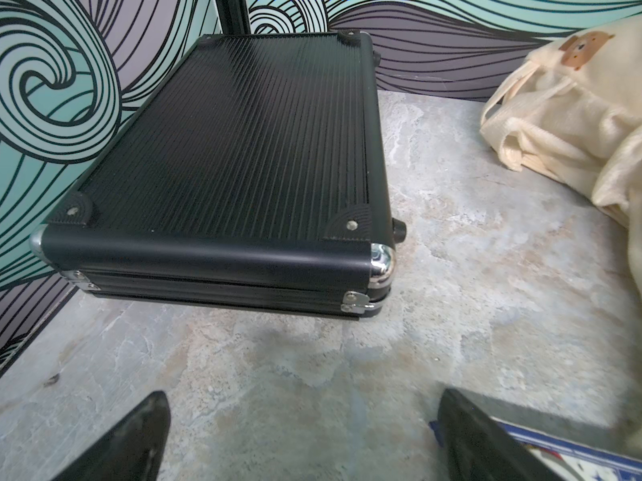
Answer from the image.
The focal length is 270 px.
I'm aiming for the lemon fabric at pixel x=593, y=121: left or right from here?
right
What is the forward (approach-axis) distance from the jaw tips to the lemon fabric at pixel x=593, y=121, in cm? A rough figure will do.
approx. 15 cm
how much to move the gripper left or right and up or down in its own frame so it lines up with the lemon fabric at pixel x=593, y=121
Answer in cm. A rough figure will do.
right: 21 cm, up: 7 cm
